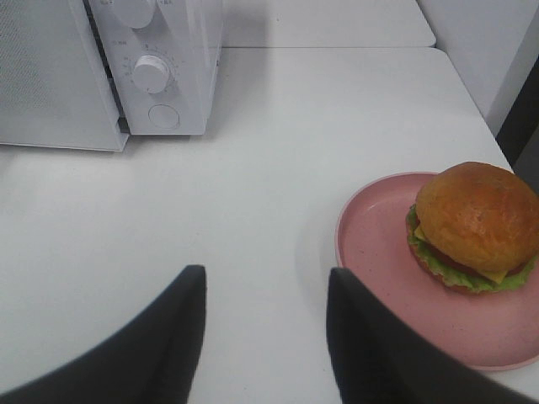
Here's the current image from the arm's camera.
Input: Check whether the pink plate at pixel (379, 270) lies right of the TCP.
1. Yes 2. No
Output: 1
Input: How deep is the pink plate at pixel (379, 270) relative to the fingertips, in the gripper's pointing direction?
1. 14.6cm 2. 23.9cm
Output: 2
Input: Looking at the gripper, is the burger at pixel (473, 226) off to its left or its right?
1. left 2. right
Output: 2
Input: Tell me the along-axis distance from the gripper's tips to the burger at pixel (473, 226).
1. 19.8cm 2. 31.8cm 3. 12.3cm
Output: 1
